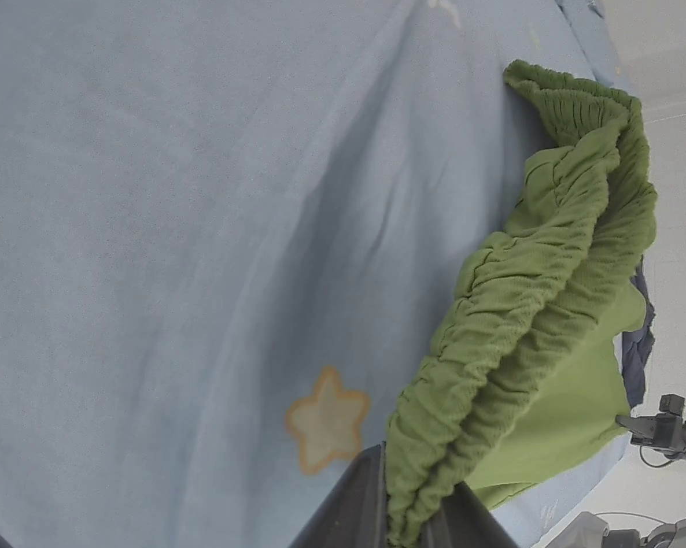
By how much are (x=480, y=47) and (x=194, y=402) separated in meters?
0.261

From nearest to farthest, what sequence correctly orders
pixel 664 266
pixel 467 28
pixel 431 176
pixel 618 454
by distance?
pixel 431 176
pixel 467 28
pixel 618 454
pixel 664 266

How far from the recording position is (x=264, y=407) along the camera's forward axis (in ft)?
0.287

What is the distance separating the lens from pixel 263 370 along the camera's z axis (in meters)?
0.089

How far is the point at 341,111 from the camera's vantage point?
0.358ft

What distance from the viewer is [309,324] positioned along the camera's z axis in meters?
0.098

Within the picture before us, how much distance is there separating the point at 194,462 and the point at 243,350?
36 mm

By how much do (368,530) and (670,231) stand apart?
1261 mm

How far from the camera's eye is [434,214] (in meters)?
0.133

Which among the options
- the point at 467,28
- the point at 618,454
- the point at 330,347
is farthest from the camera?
the point at 618,454

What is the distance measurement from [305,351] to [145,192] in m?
0.066

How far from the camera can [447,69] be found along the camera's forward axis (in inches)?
5.82

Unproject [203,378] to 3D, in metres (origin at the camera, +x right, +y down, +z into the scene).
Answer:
(-0.040, 0.028, 0.079)

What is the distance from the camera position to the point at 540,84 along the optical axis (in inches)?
6.52

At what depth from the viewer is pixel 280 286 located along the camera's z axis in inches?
3.70

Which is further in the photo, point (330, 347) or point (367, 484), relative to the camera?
point (330, 347)

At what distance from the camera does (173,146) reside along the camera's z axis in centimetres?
7.9

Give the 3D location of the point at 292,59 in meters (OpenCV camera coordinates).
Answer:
(-0.021, -0.078, 0.099)

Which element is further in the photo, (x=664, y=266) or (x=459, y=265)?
(x=664, y=266)

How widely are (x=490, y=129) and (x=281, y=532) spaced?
0.764ft

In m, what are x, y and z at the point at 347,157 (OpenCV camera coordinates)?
(0.001, -0.044, 0.110)

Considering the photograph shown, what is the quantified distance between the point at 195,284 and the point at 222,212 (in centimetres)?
2.2

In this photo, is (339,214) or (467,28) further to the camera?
(467,28)
